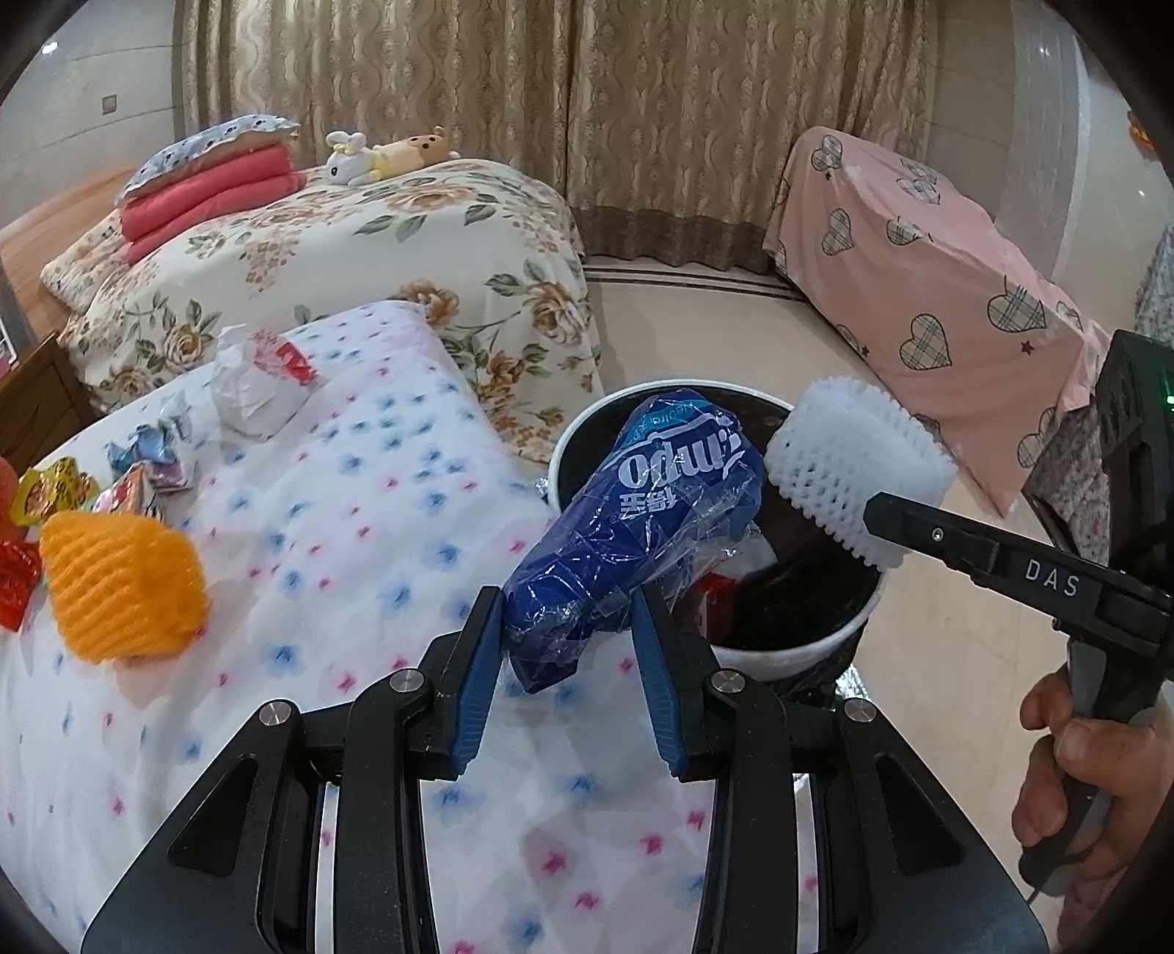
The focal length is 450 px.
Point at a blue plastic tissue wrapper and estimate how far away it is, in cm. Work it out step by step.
Position in the image: (679, 481)
Edge pixels: (567, 506), (682, 592)
Span in pixels = √((682 - 567)² + (592 - 506)²) = 144 px
True span ≈ 4.2 cm
Distance = focal length · true span / span in pixels = 450 · 4.2 / 144 = 13.1 cm
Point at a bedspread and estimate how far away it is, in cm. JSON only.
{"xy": [470, 240], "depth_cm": 73.5}
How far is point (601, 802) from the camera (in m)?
0.114
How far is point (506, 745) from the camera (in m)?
0.127
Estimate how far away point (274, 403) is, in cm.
21.7
